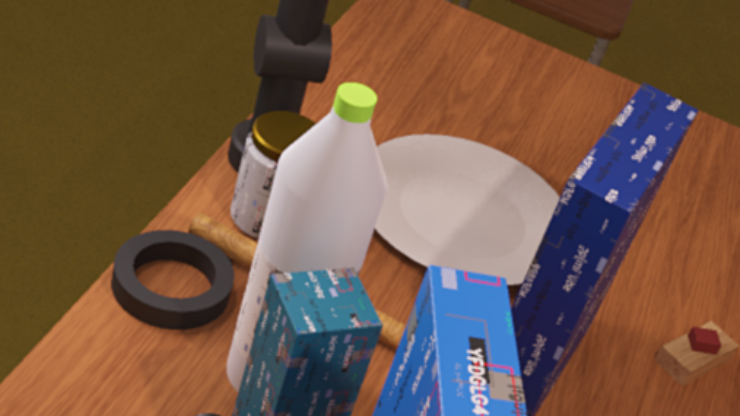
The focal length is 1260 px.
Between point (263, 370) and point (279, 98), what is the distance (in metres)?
0.391

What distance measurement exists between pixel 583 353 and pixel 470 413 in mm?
561

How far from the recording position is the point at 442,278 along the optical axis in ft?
2.675

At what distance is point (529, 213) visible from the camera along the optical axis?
55.73 inches

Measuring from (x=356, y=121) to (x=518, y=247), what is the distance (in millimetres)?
462

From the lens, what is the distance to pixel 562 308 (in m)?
1.045

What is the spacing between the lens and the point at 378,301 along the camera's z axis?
1.251 metres

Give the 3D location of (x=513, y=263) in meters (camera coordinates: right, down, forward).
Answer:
(0.152, 0.059, 1.334)

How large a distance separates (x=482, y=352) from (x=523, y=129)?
822mm

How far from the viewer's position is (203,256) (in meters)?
1.209

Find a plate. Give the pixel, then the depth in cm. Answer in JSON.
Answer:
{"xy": [463, 206], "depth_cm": 140.0}

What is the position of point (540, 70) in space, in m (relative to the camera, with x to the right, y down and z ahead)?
(0.230, -0.185, 1.683)

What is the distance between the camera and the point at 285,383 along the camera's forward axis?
95.0 cm

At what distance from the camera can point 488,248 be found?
135.2 centimetres

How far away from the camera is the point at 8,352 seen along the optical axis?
2.313 m
